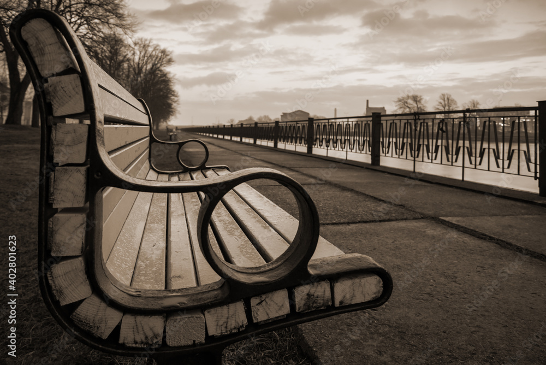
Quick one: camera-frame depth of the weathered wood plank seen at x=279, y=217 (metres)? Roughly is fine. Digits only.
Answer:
2.8
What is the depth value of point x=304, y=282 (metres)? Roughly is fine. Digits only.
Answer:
2.1
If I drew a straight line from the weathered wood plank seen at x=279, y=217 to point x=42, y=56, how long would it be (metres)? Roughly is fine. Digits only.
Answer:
1.5
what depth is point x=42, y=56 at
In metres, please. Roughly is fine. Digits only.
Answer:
1.9
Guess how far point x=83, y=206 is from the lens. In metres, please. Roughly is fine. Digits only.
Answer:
1.9
